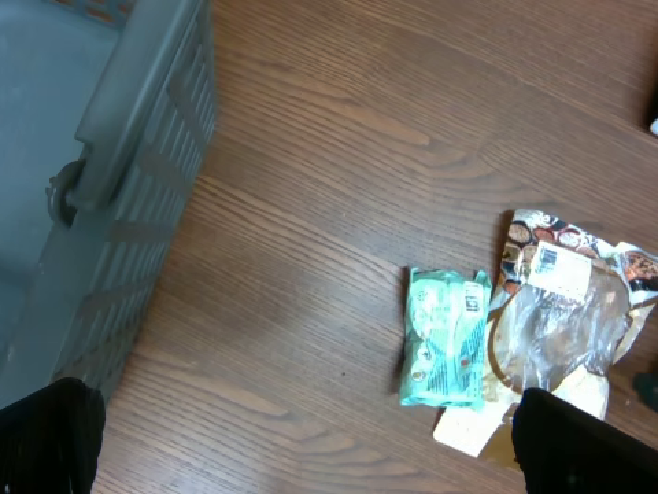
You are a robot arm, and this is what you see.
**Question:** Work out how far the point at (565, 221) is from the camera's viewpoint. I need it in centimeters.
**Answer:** The camera is 43.3 cm from the point at (565, 221).

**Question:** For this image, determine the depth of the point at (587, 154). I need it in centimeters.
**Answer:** It's about 43.9 cm away.

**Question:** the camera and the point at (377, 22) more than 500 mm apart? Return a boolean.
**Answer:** false

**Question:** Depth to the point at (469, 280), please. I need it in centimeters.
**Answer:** Somewhere near 40.5 cm.

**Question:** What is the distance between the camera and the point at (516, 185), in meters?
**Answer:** Estimated at 0.431 m.

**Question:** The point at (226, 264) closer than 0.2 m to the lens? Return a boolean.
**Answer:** false

